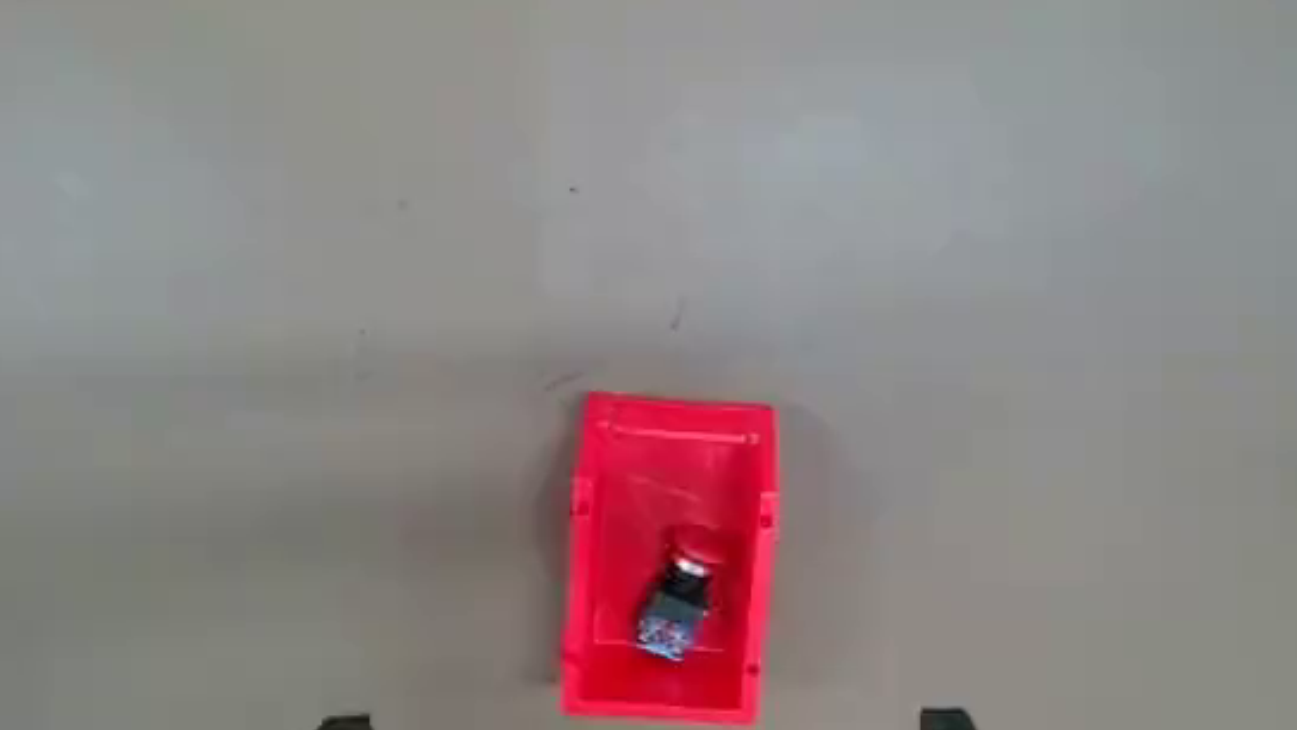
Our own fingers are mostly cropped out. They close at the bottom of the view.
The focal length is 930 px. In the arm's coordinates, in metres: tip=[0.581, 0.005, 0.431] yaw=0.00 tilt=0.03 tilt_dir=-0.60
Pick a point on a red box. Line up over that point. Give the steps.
Red box: pixel (663, 464)
Going straight down, the gripper lands at: (679, 394)
Offset right in the image ~ -0.010 m
Offset up in the image ~ -0.042 m
Image right, in the arm's axes = (cos(yaw), sin(yaw)) = (cos(0.00), sin(0.00)) = (1.000, 0.000)
Image up, in the arm's axes = (-sin(yaw), cos(yaw)) = (0.000, 1.000)
Move = offset right * image right + offset up * image up = -0.010 * (1.000, 0.000) + (-0.042) * (0.000, 1.000) = (-0.010, -0.042) m
Goal = tip + move = (0.581, 0.005) + (-0.010, -0.042) = (0.571, -0.037) m
Length of the move = sqrt((-0.010)**2 + (-0.042)**2) = 0.043 m
Lined up before moving (within 0.02 m)? 0.043 >= 0.02, so no
